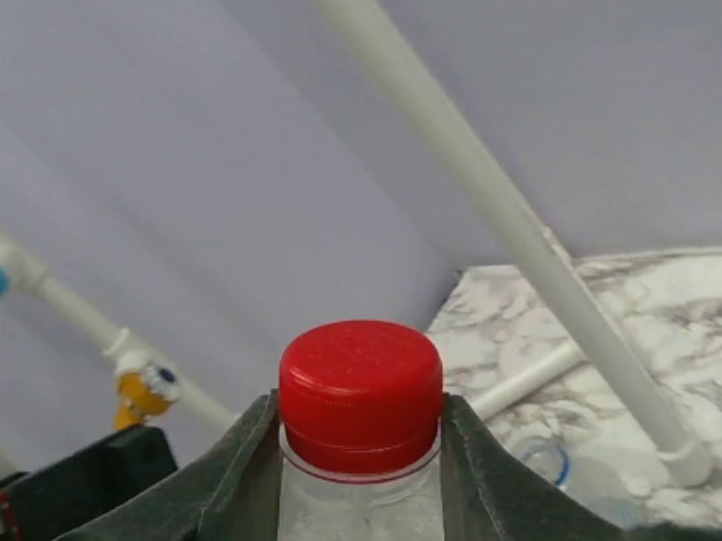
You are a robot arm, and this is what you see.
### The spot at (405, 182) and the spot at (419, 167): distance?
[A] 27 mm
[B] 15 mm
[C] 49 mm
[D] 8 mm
C

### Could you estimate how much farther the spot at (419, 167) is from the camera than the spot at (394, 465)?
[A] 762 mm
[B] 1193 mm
A

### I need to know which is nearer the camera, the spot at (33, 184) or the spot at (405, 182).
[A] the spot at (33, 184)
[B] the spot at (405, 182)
A

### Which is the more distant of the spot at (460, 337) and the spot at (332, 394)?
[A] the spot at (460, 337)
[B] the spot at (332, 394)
A

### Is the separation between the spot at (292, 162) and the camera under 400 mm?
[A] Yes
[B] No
B

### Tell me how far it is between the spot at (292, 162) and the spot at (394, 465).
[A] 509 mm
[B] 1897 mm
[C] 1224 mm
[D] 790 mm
D

